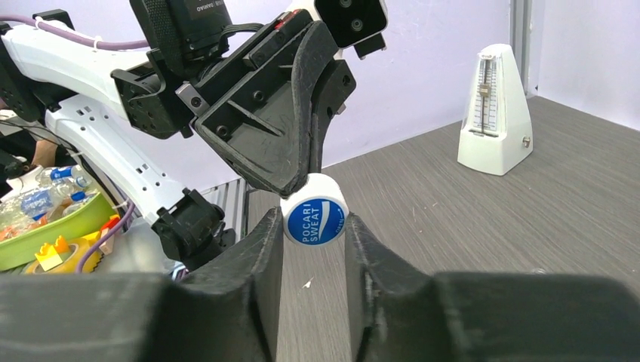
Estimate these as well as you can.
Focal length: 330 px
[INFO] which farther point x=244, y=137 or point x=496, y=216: point x=496, y=216
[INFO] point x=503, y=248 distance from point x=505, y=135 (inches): 8.0
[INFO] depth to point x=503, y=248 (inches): 17.1
